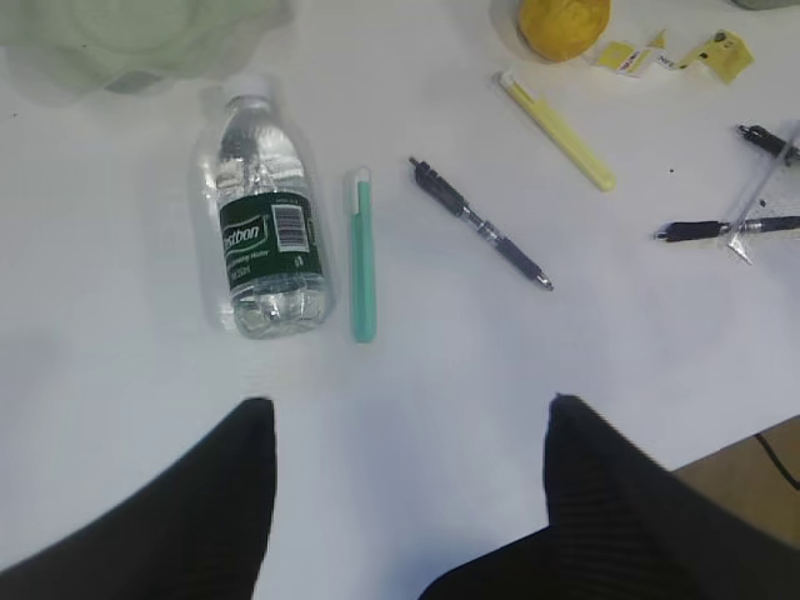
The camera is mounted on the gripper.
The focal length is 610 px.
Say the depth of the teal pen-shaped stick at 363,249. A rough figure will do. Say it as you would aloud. Forty-four centimetres.
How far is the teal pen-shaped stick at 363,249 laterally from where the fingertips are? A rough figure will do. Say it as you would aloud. Left by three centimetres.
